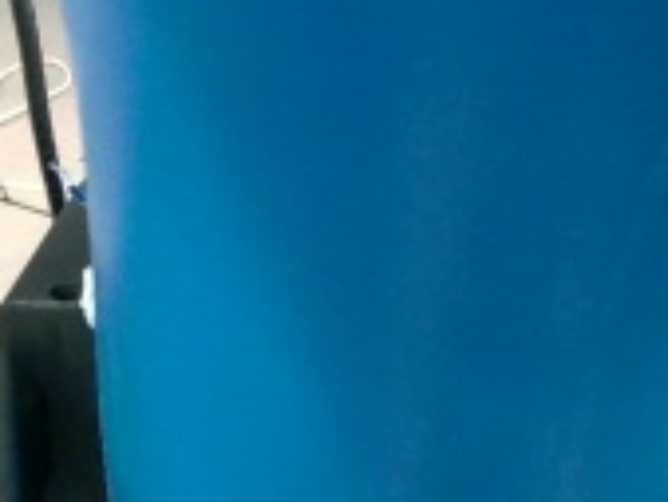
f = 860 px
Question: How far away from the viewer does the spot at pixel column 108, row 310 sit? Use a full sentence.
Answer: The range from the camera to the spot at pixel column 108, row 310 is 6.4 cm.

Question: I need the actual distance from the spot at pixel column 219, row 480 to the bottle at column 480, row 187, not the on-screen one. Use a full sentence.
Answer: The 3D distance between the spot at pixel column 219, row 480 and the bottle at column 480, row 187 comes to 3.0 cm.

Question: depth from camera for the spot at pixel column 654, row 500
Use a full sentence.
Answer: The spot at pixel column 654, row 500 is at a depth of 5.9 cm.

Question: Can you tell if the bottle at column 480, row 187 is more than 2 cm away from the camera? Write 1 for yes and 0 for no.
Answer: 1

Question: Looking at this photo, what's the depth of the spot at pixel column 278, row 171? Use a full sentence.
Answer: The spot at pixel column 278, row 171 lies at roughly 4.7 cm from the camera.

